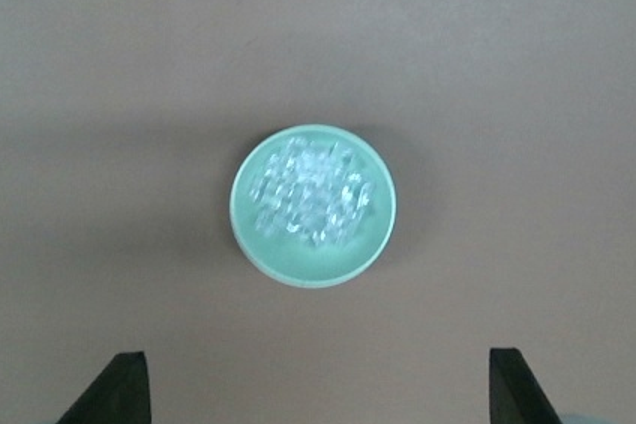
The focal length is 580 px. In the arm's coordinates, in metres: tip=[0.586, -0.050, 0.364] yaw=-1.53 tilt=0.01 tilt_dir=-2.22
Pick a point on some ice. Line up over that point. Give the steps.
Ice: at (311, 192)
Where the gripper would land: (336, 170)
Error right in the image ≈ -0.022 m
Error up in the image ≈ -0.019 m
Image right, in the arm's axes = (cos(yaw), sin(yaw)) = (cos(-1.53), sin(-1.53)) = (0.041, -0.999)
Image up, in the arm's axes = (-sin(yaw), cos(yaw)) = (0.999, 0.041)
Move = error right · image right + error up · image up = -0.022 · (0.041, -0.999) + (-0.019) · (0.999, 0.041) = (-0.020, 0.021) m
Target = tip + move = (0.586, -0.050) + (-0.020, 0.021) = (0.566, -0.029) m
Length of the move = √((-0.020)² + 0.021²) = 0.029 m
Lined up before moving (within 0.02 m)? 0.029 ≥ 0.02, so no
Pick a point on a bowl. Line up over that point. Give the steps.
Bowl: at (257, 237)
Where the gripper would land: (336, 170)
Error right in the image ≈ -0.068 m
Error up in the image ≈ -0.055 m
Image right, in the arm's axes = (cos(yaw), sin(yaw)) = (cos(-1.53), sin(-1.53)) = (0.041, -0.999)
Image up, in the arm's axes = (-sin(yaw), cos(yaw)) = (0.999, 0.041)
Move = error right · image right + error up · image up = -0.068 · (0.041, -0.999) + (-0.055) · (0.999, 0.041) = (-0.058, 0.066) m
Target = tip + move = (0.586, -0.050) + (-0.058, 0.066) = (0.528, 0.016) m
Length of the move = √((-0.058)² + 0.066²) = 0.088 m
Lined up before moving (within 0.02 m)? 0.088 ≥ 0.02, so no
